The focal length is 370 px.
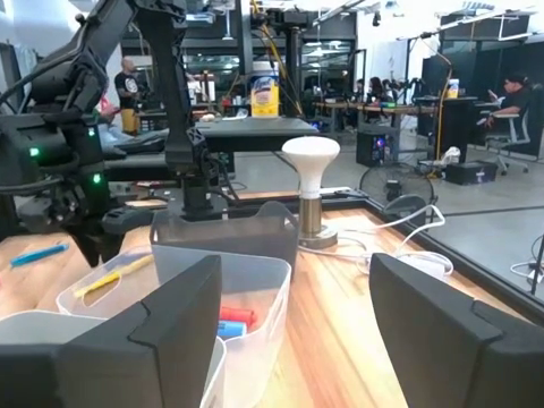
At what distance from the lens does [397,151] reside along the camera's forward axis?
5.074m

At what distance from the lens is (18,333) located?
0.299m

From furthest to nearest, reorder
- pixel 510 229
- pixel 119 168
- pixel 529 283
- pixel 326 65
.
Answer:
pixel 326 65 → pixel 510 229 → pixel 529 283 → pixel 119 168

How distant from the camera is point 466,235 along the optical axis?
284.1cm

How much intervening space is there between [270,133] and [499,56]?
496.5cm

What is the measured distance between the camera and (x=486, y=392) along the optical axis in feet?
0.199

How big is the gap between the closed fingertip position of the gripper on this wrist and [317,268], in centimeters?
45.1

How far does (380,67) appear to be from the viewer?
5186 mm

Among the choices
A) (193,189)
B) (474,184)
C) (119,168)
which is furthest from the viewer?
(474,184)

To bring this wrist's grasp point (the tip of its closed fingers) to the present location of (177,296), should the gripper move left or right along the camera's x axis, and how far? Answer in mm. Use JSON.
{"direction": "left", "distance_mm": 28}

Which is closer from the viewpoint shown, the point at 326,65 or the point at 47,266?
the point at 47,266

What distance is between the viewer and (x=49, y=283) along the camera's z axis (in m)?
0.511

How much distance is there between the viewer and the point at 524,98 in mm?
4370

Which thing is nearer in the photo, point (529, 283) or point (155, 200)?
point (155, 200)

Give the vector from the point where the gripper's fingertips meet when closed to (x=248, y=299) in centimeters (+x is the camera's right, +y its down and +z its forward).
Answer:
(-3.5, 9.3, 31.8)

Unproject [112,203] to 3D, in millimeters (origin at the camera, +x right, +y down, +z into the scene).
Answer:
(-221, -1, 500)

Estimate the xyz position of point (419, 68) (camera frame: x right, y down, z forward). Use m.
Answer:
(2.023, -1.855, 5.046)

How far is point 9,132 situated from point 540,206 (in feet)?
13.535

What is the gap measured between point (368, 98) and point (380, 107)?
231 mm

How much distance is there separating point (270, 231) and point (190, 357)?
1.344ft

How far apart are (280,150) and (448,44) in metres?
4.944

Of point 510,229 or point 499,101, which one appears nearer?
point 510,229

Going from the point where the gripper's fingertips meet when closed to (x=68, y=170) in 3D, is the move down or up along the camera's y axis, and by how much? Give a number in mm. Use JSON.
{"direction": "up", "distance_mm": 60}

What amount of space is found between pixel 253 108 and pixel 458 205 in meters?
2.821

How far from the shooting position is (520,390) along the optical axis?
5.4cm

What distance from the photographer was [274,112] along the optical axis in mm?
1430

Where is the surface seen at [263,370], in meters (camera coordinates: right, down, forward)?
(-0.008, 0.149, 0.327)
